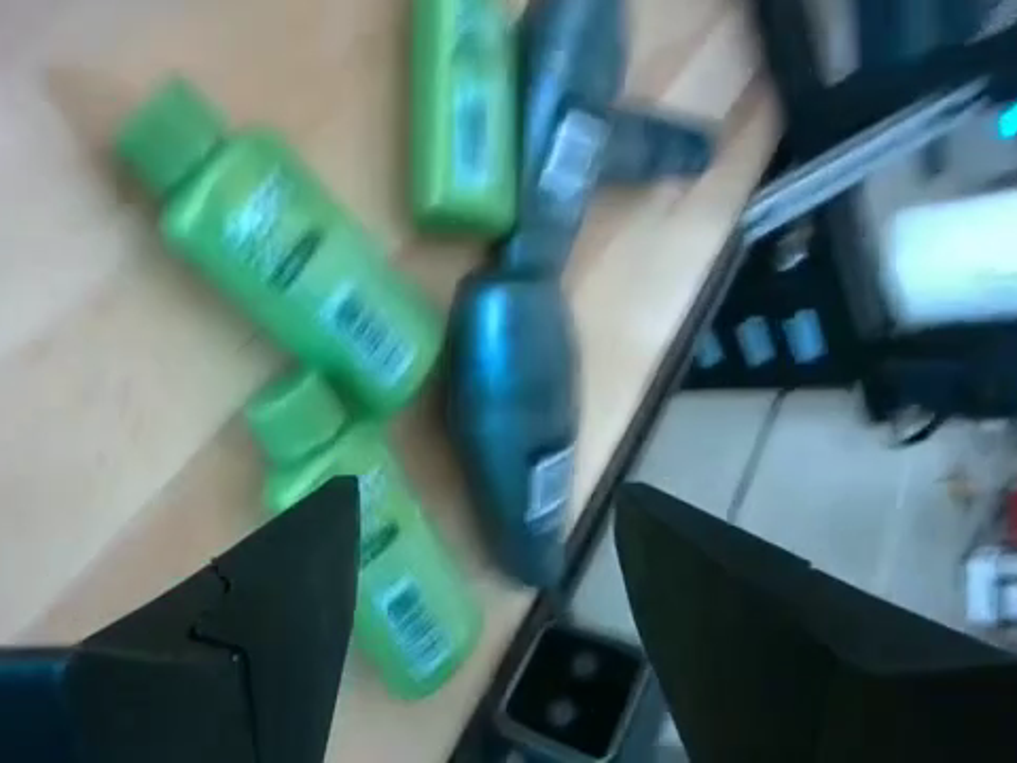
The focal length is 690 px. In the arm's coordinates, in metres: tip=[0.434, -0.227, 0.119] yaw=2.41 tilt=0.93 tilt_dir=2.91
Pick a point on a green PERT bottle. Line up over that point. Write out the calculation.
Green PERT bottle: at (255, 223)
Going straight down, the gripper lands at: (174, 476)
Gap right in the image ≈ 0.006 m
Gap up in the image ≈ 0.061 m
Image right, in the arm's axes = (cos(yaw), sin(yaw)) = (cos(2.41), sin(2.41)) = (-0.744, 0.668)
Image up, in the arm's axes = (-sin(yaw), cos(yaw)) = (-0.668, -0.744)
Move = gap right × image right + gap up × image up = 0.006 × (-0.744, 0.668) + 0.061 × (-0.668, -0.744) = (-0.045, -0.041) m
New position = tip + move = (0.434, -0.227) + (-0.045, -0.041) = (0.389, -0.268) m
Length of the move = √((-0.045)² + (-0.041)²) = 0.061 m
Lined up before the move (within 0.02 m)? 0.061 ≥ 0.02, so no
